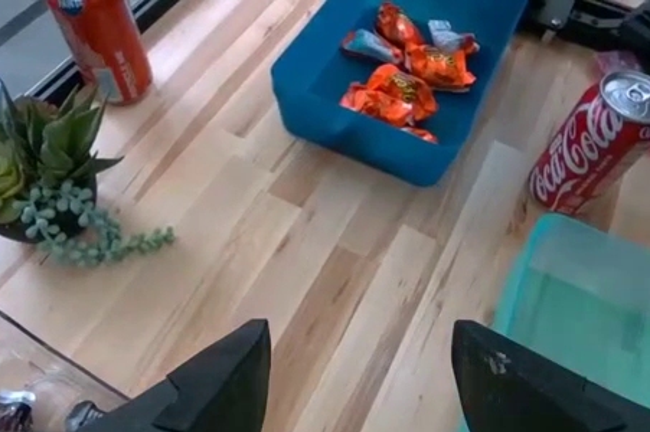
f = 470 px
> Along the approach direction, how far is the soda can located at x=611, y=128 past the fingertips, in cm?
26.7 centimetres
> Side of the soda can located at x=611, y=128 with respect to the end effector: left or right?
right
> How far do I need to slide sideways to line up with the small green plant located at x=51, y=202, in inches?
8.6 inches to the left
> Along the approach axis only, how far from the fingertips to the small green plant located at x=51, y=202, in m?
0.250 metres
